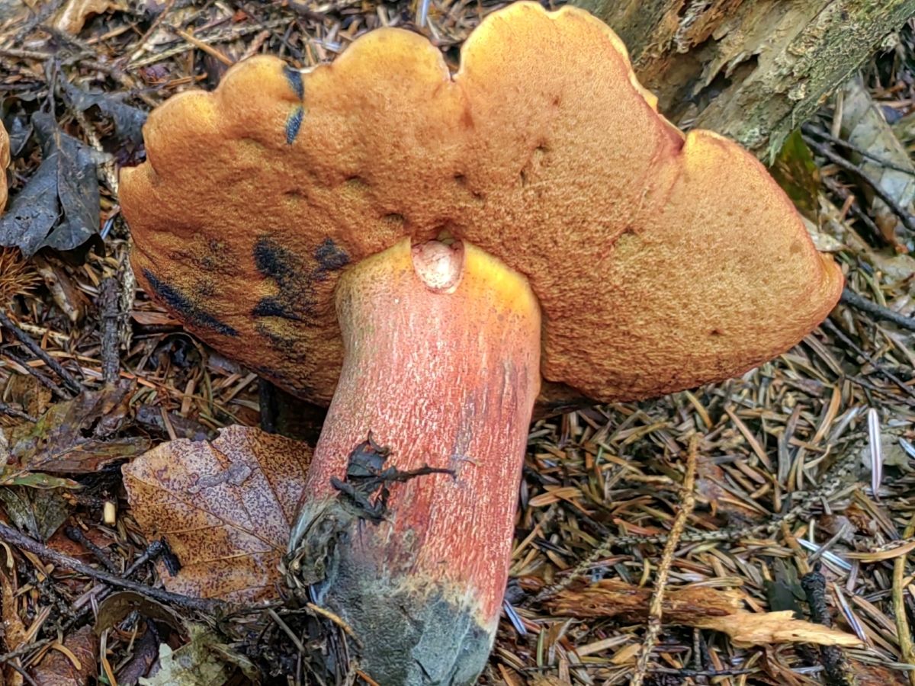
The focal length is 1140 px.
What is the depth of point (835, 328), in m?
0.360
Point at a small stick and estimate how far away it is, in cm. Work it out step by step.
Position in the image: (110, 330)
Endpoints: (109, 276), (110, 383)
Span in the image = √((110 − 109)² + (383 − 276)²) = 107 px
Actual span ≈ 3.0 cm
Distance = focal length × actual span ÷ span in the image = 1140 × 3.0 ÷ 107 = 32.0 cm
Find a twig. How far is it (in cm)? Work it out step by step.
Position in the image: (719, 532)
Endpoints: (521, 604), (856, 461)
Span in the image = √((856 − 521)² + (604 − 461)²) = 364 px
Actual span ≈ 10.1 cm
Distance = focal length × actual span ÷ span in the image = 1140 × 10.1 ÷ 364 = 31.6 cm
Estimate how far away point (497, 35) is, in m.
0.231
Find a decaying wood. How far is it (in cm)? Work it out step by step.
Position in the image: (695, 612)
Endpoints: (550, 601), (860, 642)
Span in the image = √((860 − 550)² + (642 − 601)²) = 313 px
Actual span ≈ 8.1 cm
Distance = focal length × actual span ÷ span in the image = 1140 × 8.1 ÷ 313 = 29.5 cm
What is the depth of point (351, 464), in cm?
26.1
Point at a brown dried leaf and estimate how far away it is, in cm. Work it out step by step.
Position in the image: (221, 508)
Endpoints: (219, 431), (227, 598)
Span in the image = √((227 − 219)² + (598 − 431)²) = 167 px
Actual span ≈ 4.3 cm
Distance = focal length × actual span ÷ span in the image = 1140 × 4.3 ÷ 167 = 29.4 cm
